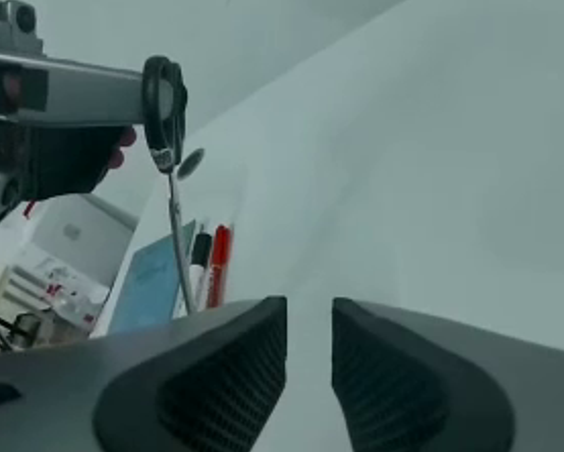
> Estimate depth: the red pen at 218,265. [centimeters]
30.3
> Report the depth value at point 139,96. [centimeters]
13.5
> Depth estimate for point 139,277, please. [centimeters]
38.9
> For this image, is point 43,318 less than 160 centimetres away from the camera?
No
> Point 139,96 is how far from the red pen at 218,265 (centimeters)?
19.5
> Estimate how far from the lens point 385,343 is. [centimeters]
8.5
